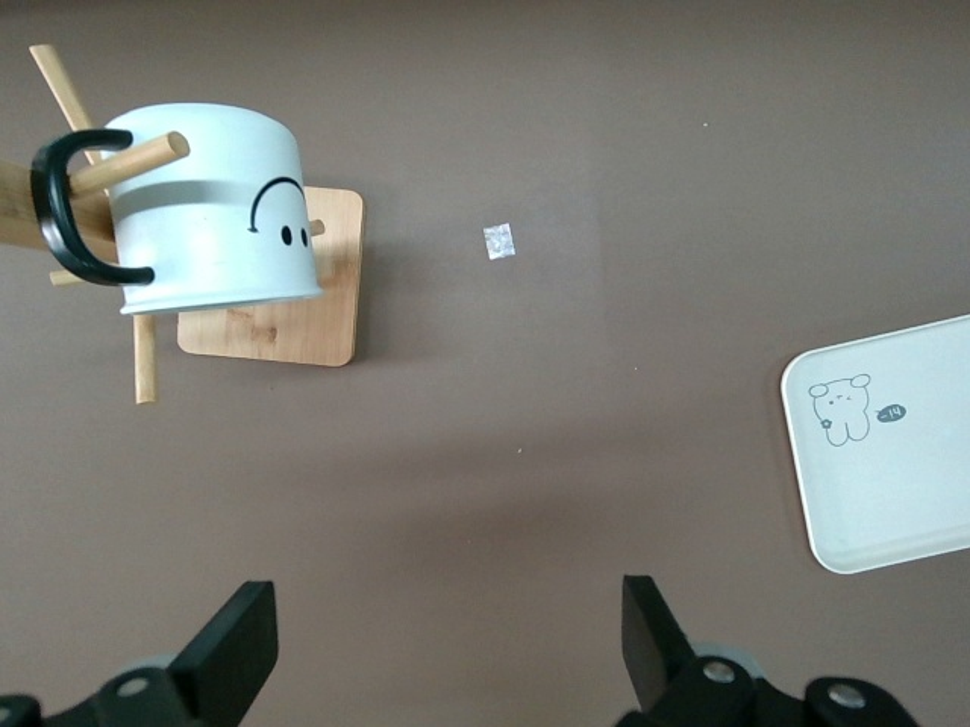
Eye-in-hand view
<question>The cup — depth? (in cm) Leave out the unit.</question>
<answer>26</answer>
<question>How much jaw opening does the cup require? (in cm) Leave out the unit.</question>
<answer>11</answer>
